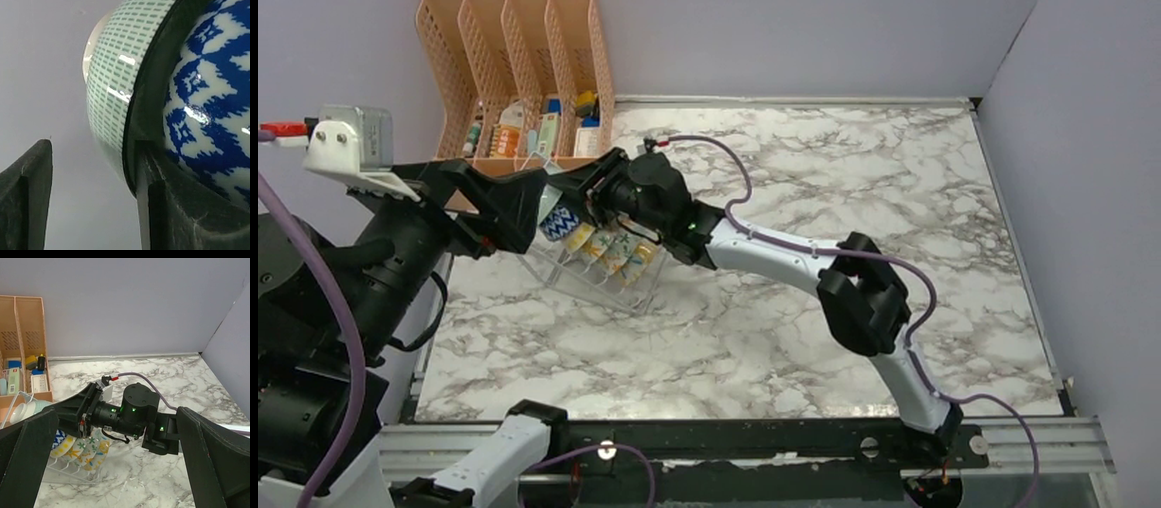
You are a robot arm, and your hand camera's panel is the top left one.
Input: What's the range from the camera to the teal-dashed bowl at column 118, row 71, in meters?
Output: It's roughly 0.129 m from the lens.
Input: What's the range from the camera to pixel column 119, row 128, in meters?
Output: It's roughly 0.131 m from the lens.
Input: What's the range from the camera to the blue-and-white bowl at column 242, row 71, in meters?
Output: It's roughly 0.101 m from the lens.
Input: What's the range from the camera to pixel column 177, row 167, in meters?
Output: It's roughly 0.113 m from the lens.
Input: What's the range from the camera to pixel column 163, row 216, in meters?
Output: It's roughly 0.080 m from the lens.
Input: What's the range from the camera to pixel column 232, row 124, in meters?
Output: It's roughly 0.102 m from the lens.
